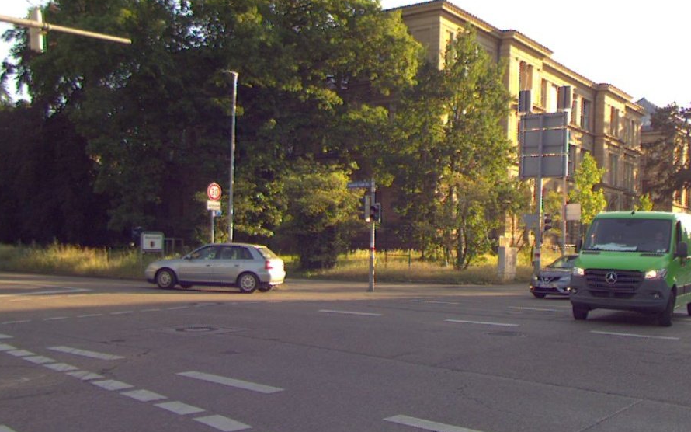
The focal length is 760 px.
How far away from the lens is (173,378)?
7909 millimetres

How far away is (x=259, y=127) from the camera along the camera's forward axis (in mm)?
40459

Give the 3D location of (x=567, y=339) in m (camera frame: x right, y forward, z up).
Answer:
(3.37, 11.36, -1.80)

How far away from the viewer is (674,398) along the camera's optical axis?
7.31 meters

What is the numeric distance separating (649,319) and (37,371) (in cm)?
1152

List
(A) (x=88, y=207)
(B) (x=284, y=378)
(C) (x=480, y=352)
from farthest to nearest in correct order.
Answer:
(A) (x=88, y=207) → (C) (x=480, y=352) → (B) (x=284, y=378)

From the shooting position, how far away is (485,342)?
11045 millimetres

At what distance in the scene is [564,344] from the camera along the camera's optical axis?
10.9 metres

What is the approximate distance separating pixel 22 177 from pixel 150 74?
16.7 m

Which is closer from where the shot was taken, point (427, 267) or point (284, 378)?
point (284, 378)

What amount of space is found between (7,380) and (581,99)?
68.6 m

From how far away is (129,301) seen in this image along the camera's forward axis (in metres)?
16.5

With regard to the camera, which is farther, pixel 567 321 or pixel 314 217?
pixel 314 217

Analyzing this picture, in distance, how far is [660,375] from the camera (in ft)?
28.2

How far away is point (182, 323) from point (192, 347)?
109 inches

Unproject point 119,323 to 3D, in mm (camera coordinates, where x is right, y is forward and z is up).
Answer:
(-3695, 12651, -1701)

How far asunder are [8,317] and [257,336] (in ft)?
16.7

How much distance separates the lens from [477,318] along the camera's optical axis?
14.2 m

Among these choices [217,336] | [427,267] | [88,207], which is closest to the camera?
[217,336]

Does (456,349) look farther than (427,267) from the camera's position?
No

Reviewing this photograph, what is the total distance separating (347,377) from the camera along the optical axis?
8131 mm

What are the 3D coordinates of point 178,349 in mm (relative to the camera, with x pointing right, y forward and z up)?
(-2130, 9780, -1637)

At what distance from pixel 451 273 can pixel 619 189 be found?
5143 cm
